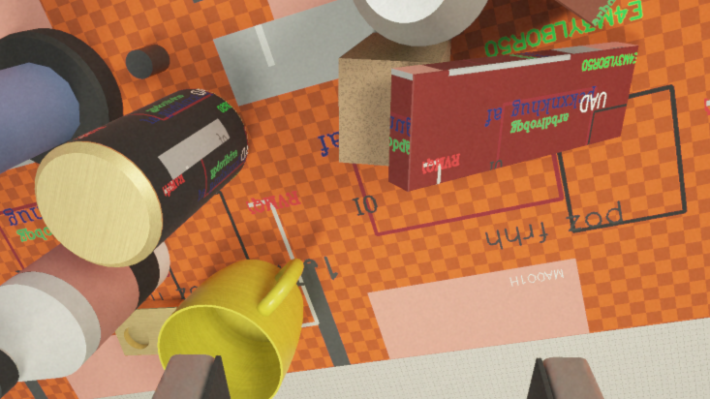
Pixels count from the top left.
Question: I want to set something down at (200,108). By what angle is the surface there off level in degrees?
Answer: 90

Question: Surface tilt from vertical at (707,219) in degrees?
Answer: 90

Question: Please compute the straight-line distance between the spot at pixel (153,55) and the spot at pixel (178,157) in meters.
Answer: 0.092

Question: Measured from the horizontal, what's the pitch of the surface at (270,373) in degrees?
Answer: 86

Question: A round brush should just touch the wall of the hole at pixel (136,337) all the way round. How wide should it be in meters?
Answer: 0.021

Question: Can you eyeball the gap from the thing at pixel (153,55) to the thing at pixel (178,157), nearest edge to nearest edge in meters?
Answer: 0.014

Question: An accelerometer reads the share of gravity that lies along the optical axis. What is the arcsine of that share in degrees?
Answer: 64

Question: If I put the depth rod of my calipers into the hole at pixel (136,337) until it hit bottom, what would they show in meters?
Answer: 0.006

